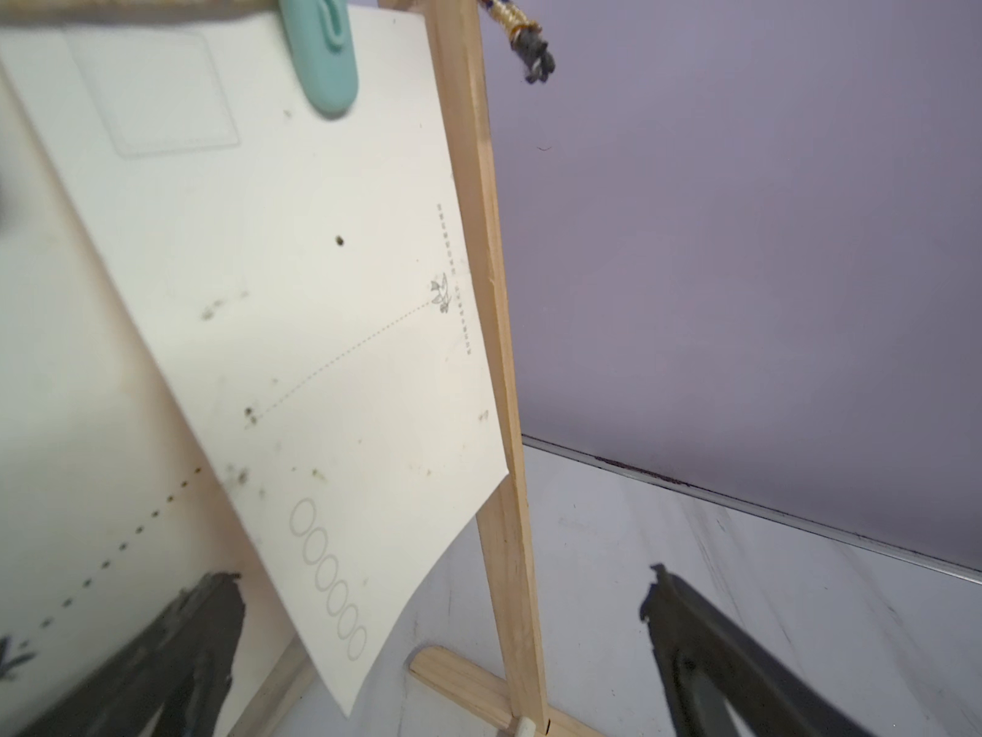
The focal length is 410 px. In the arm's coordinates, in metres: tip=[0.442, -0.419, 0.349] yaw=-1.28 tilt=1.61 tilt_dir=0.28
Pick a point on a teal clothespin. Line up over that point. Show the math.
Teal clothespin: pixel (318, 34)
Going straight down, the gripper lands: below the picture
Offset right in the picture ~ -0.014 m
Offset up in the picture ~ 0.041 m
Picture right, in the arm's axes = (cos(yaw), sin(yaw)) = (cos(-1.28), sin(-1.28)) = (0.287, -0.958)
Picture up, in the arm's axes = (-sin(yaw), cos(yaw)) = (0.958, 0.287)
Move = offset right * picture right + offset up * picture up = -0.014 * (0.287, -0.958) + 0.041 * (0.958, 0.287) = (0.035, 0.025) m
Target = tip + move = (0.442, -0.419) + (0.035, 0.025) = (0.477, -0.394) m
Distance to move = sqrt(0.035**2 + 0.025**2) = 0.043 m
Lined up already (within 0.02 m)? 0.043 >= 0.02, so no
